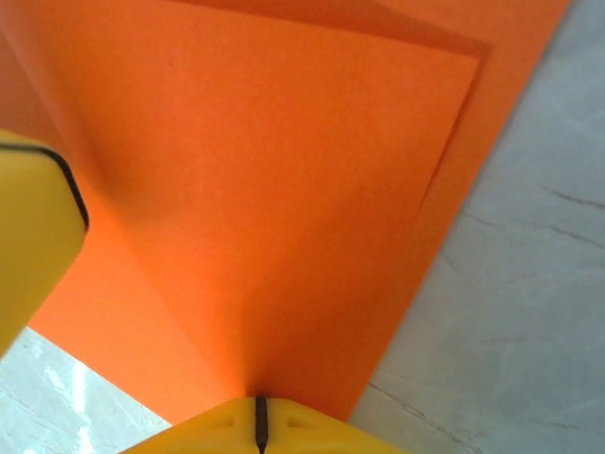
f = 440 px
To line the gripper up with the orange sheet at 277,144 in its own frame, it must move 2 inches up.
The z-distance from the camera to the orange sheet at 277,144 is 3 inches.
